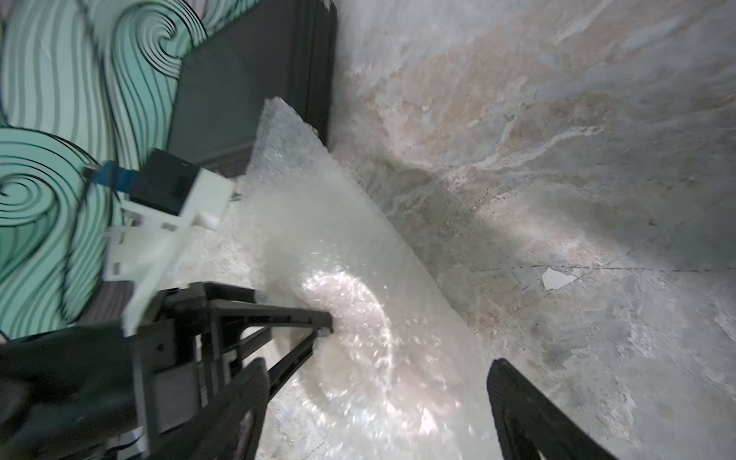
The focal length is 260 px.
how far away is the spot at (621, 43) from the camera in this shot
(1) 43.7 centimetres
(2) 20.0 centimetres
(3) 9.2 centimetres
2
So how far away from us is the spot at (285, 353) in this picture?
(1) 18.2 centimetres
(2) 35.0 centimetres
1
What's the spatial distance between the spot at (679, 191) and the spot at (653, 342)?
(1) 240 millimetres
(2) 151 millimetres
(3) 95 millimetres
3
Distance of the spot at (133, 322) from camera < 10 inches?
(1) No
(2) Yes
2
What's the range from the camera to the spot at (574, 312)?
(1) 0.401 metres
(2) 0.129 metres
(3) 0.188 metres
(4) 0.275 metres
3
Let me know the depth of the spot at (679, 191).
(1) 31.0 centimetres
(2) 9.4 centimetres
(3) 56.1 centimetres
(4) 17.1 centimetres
4
